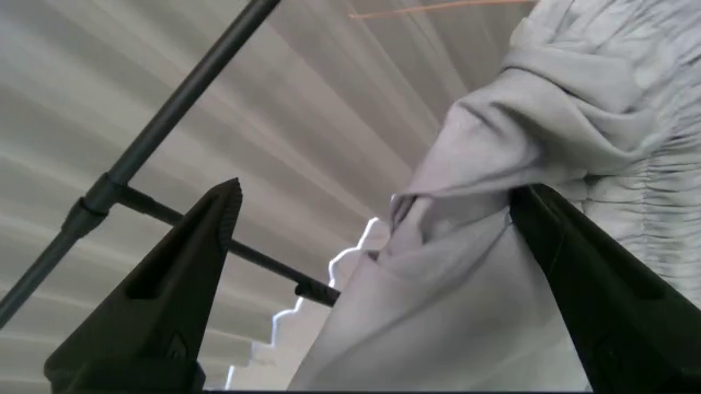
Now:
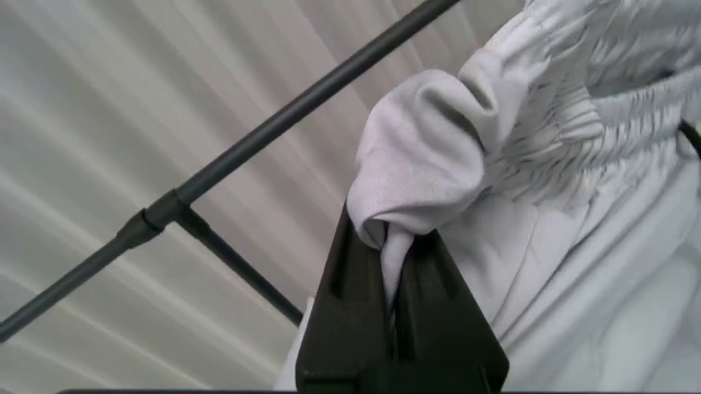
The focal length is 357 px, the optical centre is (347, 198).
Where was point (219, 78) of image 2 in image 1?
[120, 33]
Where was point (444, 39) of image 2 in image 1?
out of view
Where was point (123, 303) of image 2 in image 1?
[90, 283]
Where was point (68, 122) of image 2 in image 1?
out of view
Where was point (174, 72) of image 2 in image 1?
[65, 34]
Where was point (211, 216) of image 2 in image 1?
[155, 181]
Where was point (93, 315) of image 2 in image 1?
[63, 300]
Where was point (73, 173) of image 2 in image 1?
out of view
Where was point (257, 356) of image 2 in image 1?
[237, 298]
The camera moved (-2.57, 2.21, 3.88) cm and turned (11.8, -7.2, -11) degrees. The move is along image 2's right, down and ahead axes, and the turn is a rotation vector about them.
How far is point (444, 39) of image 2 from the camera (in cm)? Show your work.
Match in image 1: out of view, so can't triangulate
Depth by eye ≈ 106.2 cm
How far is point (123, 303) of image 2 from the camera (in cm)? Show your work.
Match in image 1: (90, 283)
Lens distortion: small
Corrected for the turn = (90, 283) rotated by (-11.8, 7.2, 11) degrees = (123, 308)
Disparity in y = 308 − 303 = 5 px, too small to triangulate
Depth by eye ≈ 110.7 cm
